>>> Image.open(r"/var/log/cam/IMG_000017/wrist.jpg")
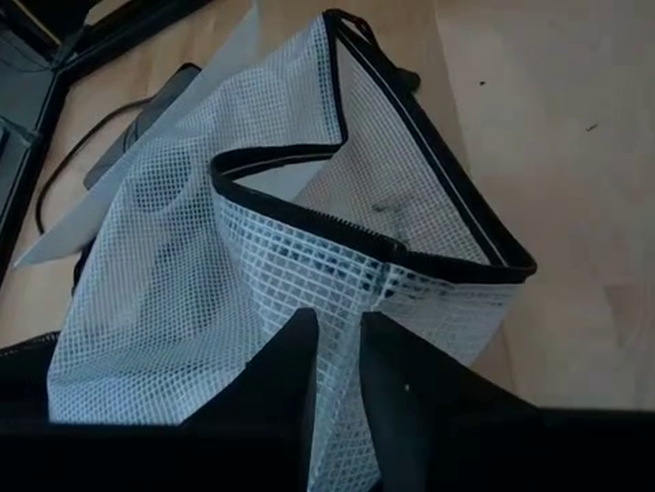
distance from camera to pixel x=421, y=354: 77 millimetres.
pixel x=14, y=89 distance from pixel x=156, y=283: 3918 millimetres.
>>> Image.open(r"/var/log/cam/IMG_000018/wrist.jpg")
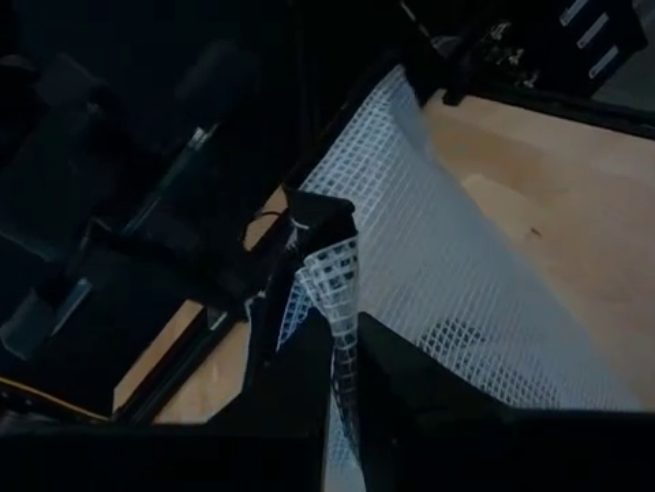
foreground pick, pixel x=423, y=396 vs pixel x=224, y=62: Pixel x=423, y=396.
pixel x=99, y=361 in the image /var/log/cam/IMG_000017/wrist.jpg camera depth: 222 millimetres.
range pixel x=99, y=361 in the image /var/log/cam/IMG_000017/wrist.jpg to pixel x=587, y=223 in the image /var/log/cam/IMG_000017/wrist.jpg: 254 millimetres.
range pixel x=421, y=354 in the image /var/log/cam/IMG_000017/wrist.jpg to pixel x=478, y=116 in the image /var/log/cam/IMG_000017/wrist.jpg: 232 millimetres.
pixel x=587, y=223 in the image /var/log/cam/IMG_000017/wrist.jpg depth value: 222 millimetres.
